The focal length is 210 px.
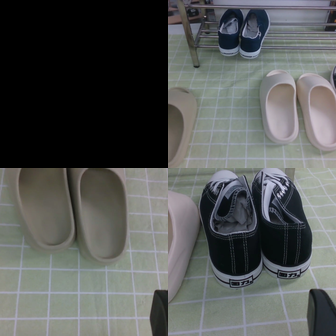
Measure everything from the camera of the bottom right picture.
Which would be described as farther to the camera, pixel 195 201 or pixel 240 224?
pixel 195 201

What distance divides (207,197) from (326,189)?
32.1cm

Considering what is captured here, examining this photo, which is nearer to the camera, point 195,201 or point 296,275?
point 296,275

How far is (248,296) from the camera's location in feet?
0.909

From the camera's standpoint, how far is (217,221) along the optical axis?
0.886ft

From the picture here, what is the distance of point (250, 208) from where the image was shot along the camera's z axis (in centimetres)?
26.9

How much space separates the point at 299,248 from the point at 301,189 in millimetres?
289

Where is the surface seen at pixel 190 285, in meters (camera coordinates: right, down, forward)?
(-0.086, 0.047, 0.298)

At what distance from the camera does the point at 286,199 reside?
262 mm

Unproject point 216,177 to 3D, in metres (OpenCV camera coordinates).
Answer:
(-0.051, -0.107, 0.310)

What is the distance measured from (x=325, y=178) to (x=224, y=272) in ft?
1.326

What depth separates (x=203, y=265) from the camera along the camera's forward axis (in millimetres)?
327

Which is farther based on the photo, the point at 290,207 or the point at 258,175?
the point at 258,175

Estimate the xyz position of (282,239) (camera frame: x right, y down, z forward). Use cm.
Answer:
(3.5, -1.5, 24.8)

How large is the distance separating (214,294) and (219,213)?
0.108 meters

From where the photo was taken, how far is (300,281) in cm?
29.1

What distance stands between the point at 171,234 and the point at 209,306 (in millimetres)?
151

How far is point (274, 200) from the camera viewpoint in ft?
0.855

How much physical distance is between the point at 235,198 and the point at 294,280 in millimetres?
135

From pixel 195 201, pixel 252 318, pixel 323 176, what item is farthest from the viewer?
pixel 323 176

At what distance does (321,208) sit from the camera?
434 mm

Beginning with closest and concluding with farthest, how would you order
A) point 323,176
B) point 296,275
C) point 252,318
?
point 252,318
point 296,275
point 323,176

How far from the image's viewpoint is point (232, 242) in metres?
0.236
